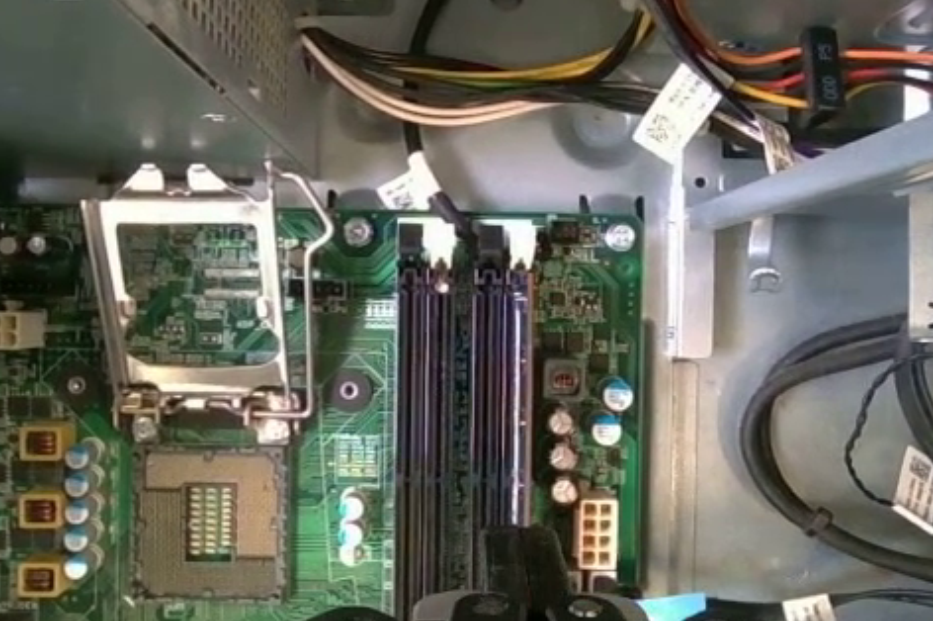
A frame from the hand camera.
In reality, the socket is four centimetres wide.
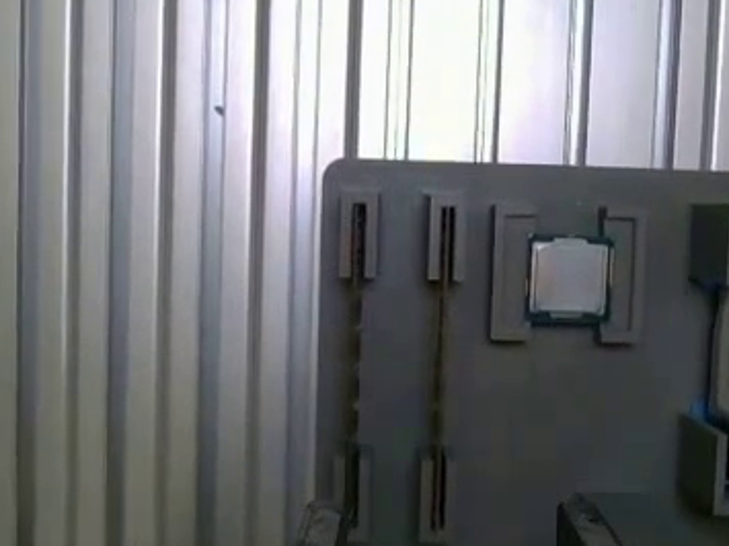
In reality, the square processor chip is three centimetres wide.
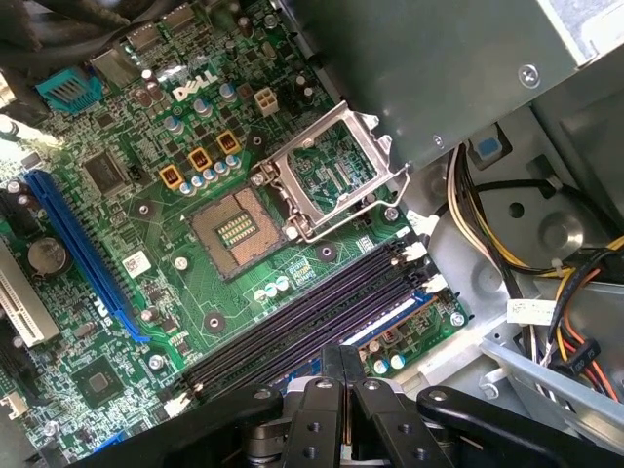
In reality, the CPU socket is four centimetres wide.
